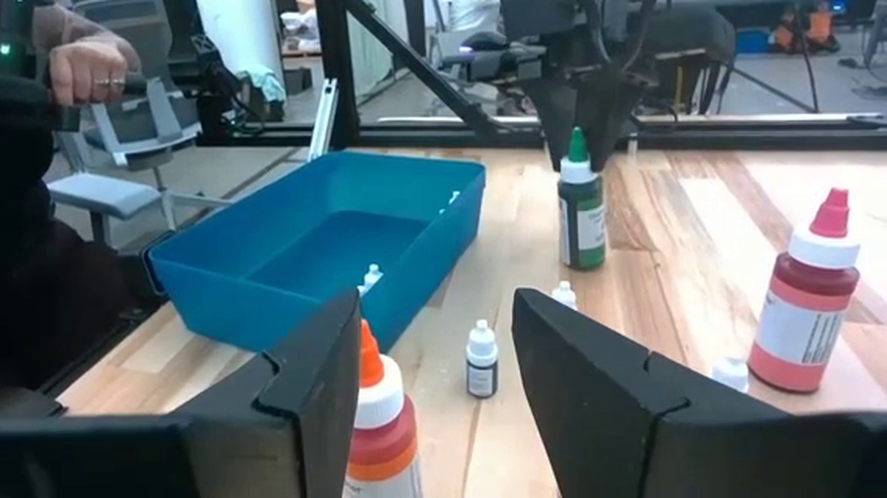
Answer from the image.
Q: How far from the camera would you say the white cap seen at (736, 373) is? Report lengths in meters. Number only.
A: 0.264
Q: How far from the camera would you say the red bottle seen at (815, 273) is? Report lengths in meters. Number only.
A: 0.262
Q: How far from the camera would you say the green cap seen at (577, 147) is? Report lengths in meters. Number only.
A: 0.385
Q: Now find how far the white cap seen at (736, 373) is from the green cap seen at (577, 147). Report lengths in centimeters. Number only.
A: 18.6
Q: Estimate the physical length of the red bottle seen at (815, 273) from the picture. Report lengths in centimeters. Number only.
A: 11.8
